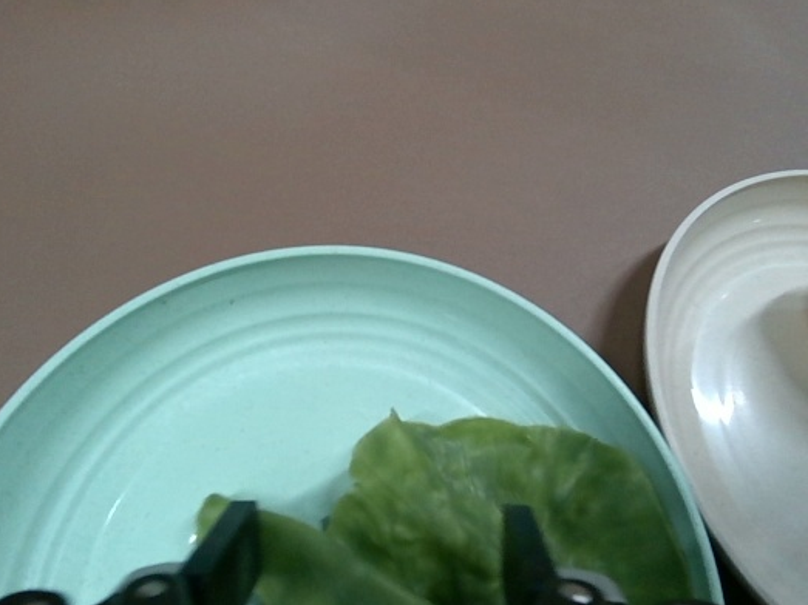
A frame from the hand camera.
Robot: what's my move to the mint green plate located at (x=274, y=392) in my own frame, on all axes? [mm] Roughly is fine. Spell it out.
left thirty-four millimetres; up thirty-eight millimetres; forward twenty-three millimetres

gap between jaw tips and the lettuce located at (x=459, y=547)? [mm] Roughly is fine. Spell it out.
twenty-four millimetres

